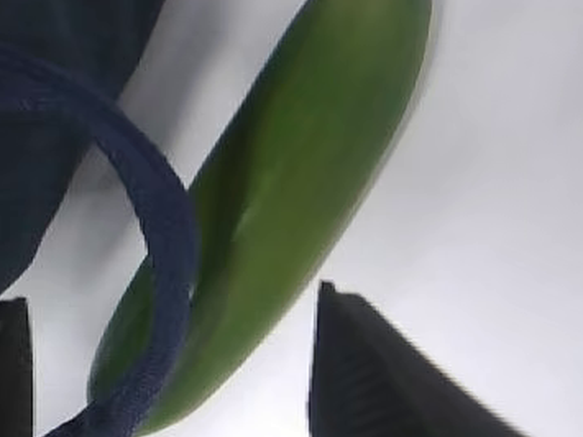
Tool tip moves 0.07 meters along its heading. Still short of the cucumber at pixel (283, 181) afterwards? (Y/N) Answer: Y
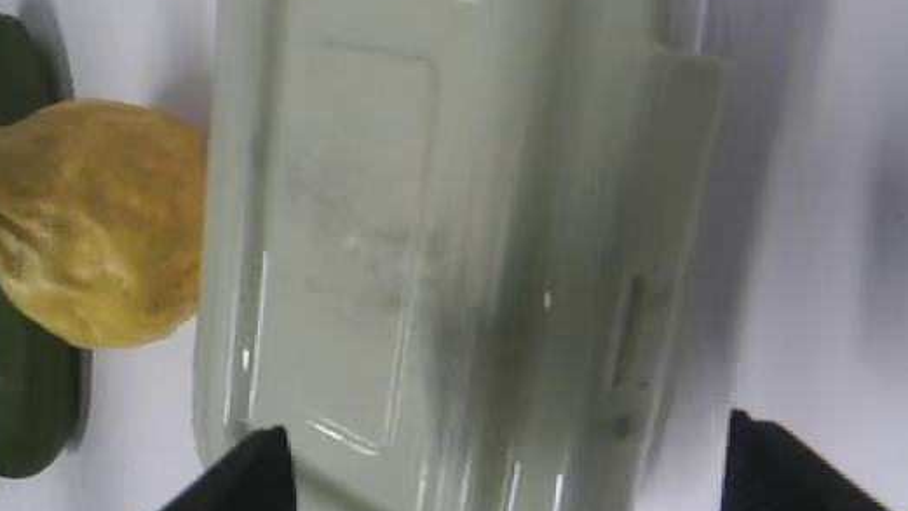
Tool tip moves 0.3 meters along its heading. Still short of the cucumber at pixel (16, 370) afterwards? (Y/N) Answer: N
